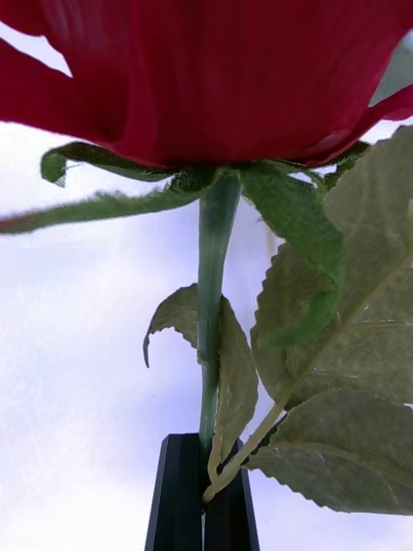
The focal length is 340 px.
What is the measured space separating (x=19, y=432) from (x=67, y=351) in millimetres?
64

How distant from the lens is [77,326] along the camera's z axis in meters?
0.20

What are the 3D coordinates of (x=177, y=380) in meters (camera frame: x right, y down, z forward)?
(-0.017, 0.068, 0.218)

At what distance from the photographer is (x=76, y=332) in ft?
0.65

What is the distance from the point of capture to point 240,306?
211mm

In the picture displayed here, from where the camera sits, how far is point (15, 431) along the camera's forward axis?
0.21m

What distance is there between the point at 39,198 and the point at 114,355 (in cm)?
10.0

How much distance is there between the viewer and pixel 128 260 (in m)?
0.19

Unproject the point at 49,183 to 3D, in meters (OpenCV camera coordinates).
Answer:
(-0.081, -0.048, 0.176)

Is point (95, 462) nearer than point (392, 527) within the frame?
Yes

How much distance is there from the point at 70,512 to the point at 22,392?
0.10 metres

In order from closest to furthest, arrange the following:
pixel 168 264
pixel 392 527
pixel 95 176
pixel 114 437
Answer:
pixel 95 176, pixel 168 264, pixel 114 437, pixel 392 527

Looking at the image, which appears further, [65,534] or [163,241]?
[65,534]

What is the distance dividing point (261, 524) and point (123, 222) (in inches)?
10.08

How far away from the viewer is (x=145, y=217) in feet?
0.62

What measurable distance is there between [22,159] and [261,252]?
5.50 inches

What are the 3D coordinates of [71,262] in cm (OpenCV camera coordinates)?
(-7.4, -0.8, 18.9)

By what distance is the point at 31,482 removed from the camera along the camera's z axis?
0.22 meters

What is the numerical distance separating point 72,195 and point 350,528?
0.34m

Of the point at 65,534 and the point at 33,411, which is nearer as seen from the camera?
the point at 33,411

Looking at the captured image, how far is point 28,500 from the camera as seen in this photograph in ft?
0.74

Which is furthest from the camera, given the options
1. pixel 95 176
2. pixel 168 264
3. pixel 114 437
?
pixel 114 437

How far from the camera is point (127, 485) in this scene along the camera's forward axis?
0.23 meters
